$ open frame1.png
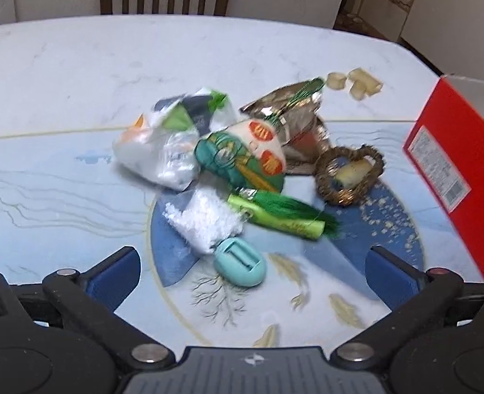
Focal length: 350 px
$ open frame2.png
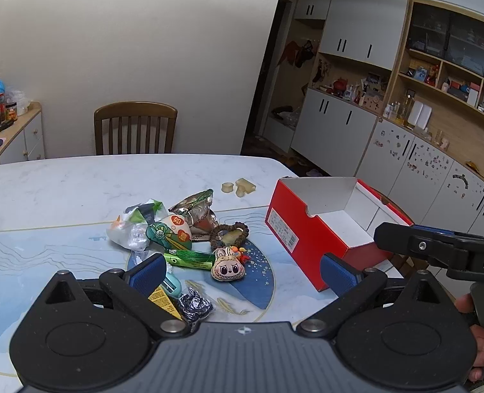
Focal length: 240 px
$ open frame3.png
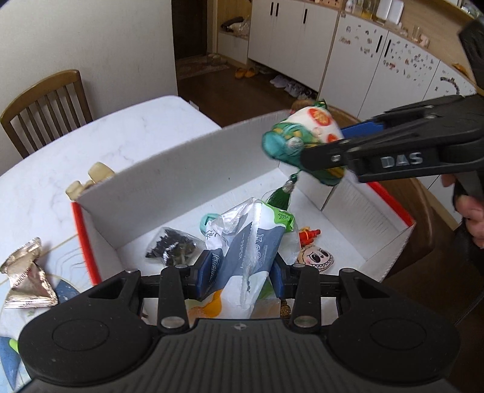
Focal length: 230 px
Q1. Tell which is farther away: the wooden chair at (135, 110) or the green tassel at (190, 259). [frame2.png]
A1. the wooden chair

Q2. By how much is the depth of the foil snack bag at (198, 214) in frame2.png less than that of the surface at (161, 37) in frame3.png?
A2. 46.2 centimeters

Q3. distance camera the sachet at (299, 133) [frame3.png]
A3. ~16.4 centimeters

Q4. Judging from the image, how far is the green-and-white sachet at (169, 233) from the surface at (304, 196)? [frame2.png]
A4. ~31.4 centimeters

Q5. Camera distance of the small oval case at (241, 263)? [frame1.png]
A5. ~24.0 centimeters

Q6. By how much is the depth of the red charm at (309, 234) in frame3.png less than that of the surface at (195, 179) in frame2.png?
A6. 35.5 centimeters

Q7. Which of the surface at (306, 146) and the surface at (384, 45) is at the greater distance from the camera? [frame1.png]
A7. the surface at (384, 45)

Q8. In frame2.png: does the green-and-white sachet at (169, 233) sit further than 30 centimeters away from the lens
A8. yes

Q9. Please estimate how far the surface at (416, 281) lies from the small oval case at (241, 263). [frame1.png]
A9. ~15.6 centimeters

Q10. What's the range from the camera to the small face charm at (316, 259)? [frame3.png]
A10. ~23.2 centimeters

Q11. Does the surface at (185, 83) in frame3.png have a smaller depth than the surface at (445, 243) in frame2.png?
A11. no

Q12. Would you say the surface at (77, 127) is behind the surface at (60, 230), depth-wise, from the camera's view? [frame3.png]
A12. yes

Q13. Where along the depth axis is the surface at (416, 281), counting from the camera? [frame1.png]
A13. ~9.5 centimeters

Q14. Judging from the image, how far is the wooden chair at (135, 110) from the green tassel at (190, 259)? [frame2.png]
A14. ~102.1 centimeters

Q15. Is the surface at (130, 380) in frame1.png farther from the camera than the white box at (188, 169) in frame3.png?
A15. no

